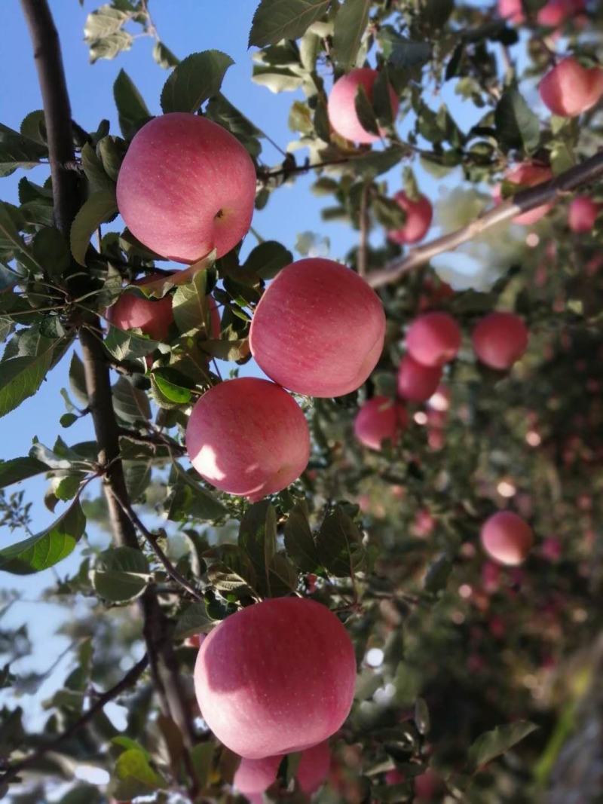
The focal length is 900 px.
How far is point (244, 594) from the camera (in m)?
0.506
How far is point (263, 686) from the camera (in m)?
0.470
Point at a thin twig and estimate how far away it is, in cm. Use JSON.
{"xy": [157, 549], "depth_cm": 53.8}
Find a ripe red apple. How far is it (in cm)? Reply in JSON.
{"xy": [277, 678], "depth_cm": 47.2}
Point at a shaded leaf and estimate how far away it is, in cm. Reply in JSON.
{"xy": [194, 81], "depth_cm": 48.8}
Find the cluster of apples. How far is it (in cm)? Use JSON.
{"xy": [431, 364], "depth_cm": 107.1}
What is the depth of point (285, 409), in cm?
50.4
